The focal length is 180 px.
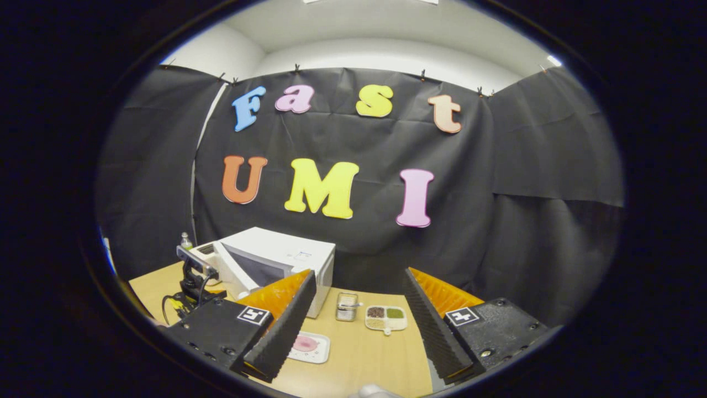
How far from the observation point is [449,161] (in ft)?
2.484

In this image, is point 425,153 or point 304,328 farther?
point 425,153

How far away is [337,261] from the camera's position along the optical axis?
858 mm

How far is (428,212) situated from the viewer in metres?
0.799

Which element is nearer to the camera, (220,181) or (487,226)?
(487,226)

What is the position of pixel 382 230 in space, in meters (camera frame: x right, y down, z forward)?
(0.126, 0.145, 0.824)

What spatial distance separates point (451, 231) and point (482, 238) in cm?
20.0

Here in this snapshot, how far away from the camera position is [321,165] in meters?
0.851

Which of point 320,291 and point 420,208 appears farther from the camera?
point 420,208

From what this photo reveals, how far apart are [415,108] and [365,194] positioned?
1.949 feet

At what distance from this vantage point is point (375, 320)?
1.646 ft

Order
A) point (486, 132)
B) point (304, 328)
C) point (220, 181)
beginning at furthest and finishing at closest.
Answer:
point (220, 181)
point (486, 132)
point (304, 328)

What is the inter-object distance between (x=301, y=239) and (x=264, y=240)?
0.539 ft

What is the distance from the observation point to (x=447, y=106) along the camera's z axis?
74.3 cm

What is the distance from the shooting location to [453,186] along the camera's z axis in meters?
0.779

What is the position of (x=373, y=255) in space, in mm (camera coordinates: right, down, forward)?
(88, 294, 840)

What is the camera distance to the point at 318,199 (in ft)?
2.806

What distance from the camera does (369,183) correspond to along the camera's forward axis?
32.84 inches

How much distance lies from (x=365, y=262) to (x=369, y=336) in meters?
0.449

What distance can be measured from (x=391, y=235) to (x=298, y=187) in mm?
530

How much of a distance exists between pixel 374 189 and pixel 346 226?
0.243 m

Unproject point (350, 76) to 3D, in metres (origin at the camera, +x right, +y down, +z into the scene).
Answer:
(-0.033, -0.864, 0.801)

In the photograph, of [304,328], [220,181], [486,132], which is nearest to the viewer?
[304,328]
